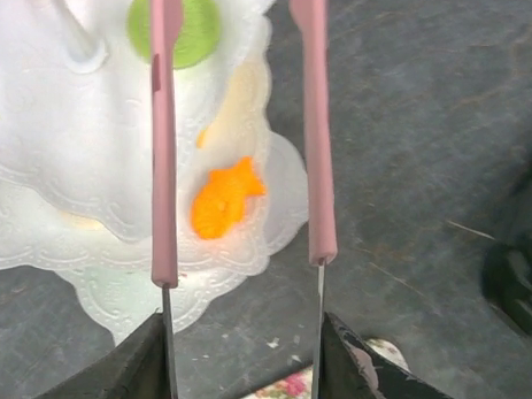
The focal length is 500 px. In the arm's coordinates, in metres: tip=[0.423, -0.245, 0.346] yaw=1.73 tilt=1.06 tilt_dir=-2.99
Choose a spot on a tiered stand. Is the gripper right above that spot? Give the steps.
Tiered stand: at (20, 132)
Spot straight below the gripper: (241, 340)
Offset right in the picture ≈ -0.103 m
Offset up in the picture ≈ 0.090 m
Picture right, in the arm's axes = (cos(yaw), sin(yaw)) = (cos(1.73), sin(1.73)) = (-0.159, 0.987)
Picture up, in the arm's axes = (-sin(yaw), cos(yaw)) = (-0.987, -0.159)
Move = offset right × picture right + offset up × picture up = -0.103 × (-0.159, 0.987) + 0.090 × (-0.987, -0.159) = (-0.072, -0.116) m
Target = tip + move = (0.423, -0.245) + (-0.072, -0.116) = (0.351, -0.361) m
Distance to move = √((-0.072)² + (-0.116)²) = 0.137 m
Lined up (within 0.02 m)? 0.137 ≥ 0.02, so no
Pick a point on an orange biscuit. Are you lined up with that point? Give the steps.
Orange biscuit: at (226, 198)
Spot straight below the gripper: (241, 340)
Offset right in the picture ≈ -0.010 m
Offset up in the picture ≈ 0.094 m
Picture right, in the arm's axes = (cos(yaw), sin(yaw)) = (cos(1.73), sin(1.73)) = (-0.159, 0.987)
Picture up, in the arm's axes = (-sin(yaw), cos(yaw)) = (-0.987, -0.159)
Move = offset right × picture right + offset up × picture up = -0.010 × (-0.159, 0.987) + 0.094 × (-0.987, -0.159) = (-0.091, -0.025) m
Target = tip + move = (0.423, -0.245) + (-0.091, -0.025) = (0.332, -0.270) m
Distance to move = √((-0.091)² + (-0.025)²) = 0.094 m
Lined up (within 0.02 m)? 0.094 ≥ 0.02, so no
